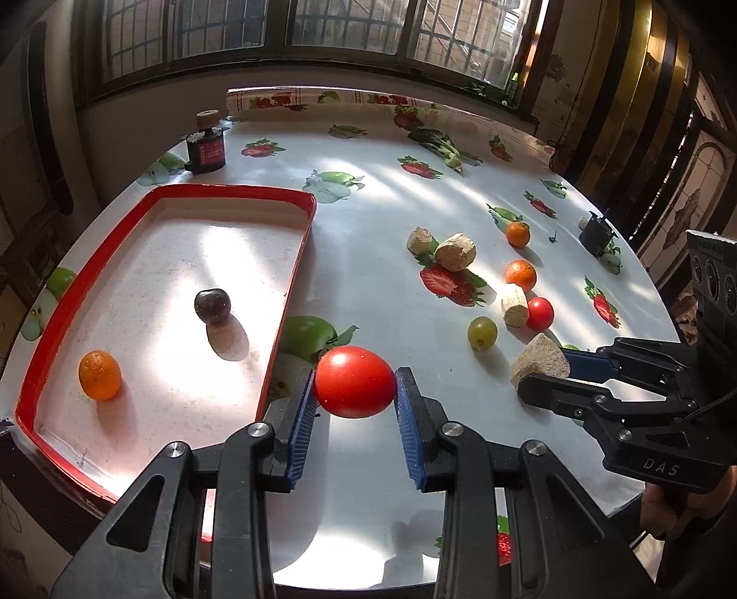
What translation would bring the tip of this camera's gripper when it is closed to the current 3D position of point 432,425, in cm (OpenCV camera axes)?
(2.5, 0.5, -4.8)

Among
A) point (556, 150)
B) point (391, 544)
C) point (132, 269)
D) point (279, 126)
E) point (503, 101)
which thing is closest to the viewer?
point (391, 544)

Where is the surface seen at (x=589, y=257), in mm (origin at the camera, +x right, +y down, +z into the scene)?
(421, -80, 374)

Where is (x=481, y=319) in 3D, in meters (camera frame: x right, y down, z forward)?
(0.103, 0.013, 0.214)

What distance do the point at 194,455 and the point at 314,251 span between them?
22.0cm

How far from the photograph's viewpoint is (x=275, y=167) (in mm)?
372

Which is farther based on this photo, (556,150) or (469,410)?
(556,150)

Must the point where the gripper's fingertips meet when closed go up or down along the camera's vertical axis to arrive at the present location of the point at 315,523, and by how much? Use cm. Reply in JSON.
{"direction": "down", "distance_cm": 9.2}

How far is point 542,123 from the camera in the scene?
1.048m

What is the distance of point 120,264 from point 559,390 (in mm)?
373

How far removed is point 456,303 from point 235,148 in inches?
17.27

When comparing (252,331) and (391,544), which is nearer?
(391,544)

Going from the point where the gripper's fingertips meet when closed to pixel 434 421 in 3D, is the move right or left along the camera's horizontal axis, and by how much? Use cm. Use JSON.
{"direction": "right", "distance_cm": 2.7}

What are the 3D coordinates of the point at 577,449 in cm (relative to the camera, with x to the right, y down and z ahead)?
(19.6, 12.9, 16.5)

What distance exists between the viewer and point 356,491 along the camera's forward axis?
0.467 feet

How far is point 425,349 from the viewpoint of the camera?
21.4 centimetres

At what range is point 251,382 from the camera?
174mm

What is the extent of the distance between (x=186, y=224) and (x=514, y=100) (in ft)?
5.211

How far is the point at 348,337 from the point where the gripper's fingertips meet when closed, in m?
0.081

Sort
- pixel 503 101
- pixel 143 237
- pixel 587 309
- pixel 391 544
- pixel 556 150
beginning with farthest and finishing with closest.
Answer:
pixel 556 150 > pixel 503 101 > pixel 587 309 > pixel 143 237 > pixel 391 544

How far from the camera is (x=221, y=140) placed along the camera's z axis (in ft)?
1.105

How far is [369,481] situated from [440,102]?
1.481m

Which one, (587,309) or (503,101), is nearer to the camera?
(587,309)

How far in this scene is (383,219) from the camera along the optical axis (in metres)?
0.318

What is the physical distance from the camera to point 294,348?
199 millimetres

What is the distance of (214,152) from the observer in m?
0.335

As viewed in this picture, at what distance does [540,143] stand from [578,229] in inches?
14.05
